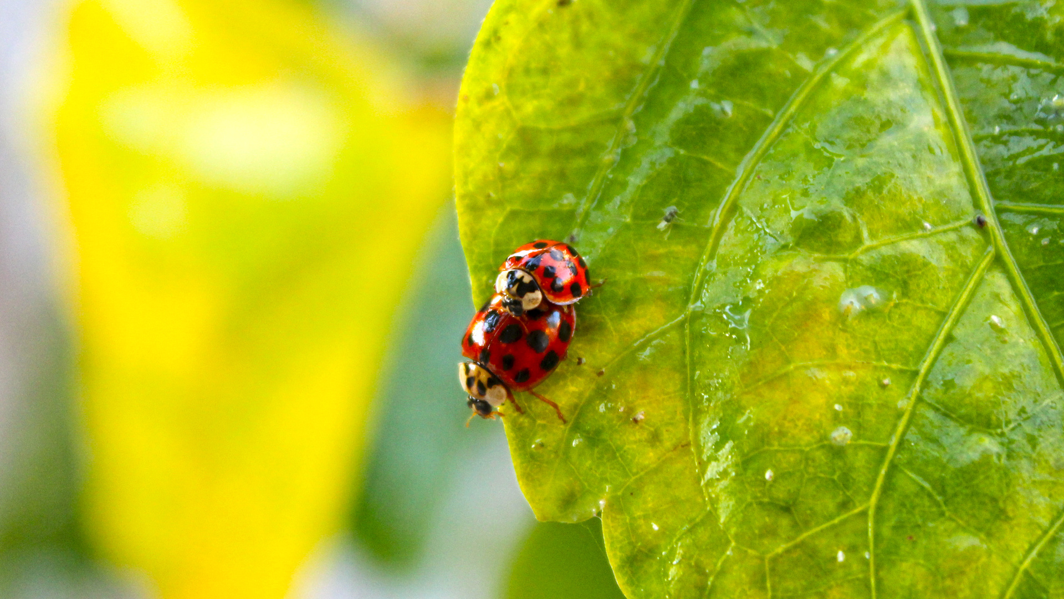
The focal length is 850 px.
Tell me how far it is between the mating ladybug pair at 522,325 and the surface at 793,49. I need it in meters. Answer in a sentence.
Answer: They're about 0.020m apart.
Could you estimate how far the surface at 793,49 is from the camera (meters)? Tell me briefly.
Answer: 0.039m.
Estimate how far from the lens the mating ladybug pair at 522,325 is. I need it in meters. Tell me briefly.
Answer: Estimated at 0.048m.
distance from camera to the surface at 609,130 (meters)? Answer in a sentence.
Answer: That's 0.040m.
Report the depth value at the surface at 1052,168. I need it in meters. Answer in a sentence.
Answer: It's about 0.038m away.
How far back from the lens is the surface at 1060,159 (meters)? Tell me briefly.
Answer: Roughly 0.038m from the viewpoint.
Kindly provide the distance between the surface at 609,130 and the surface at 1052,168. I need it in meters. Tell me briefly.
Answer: Somewhere around 0.020m.
